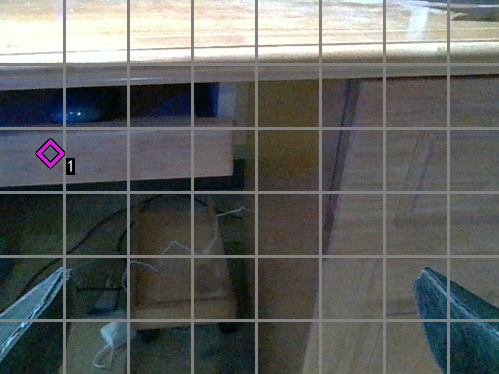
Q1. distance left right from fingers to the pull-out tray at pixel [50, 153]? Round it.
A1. 14 cm to the left.

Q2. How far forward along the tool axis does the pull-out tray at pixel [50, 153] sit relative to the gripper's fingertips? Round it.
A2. I'd say 23 cm.

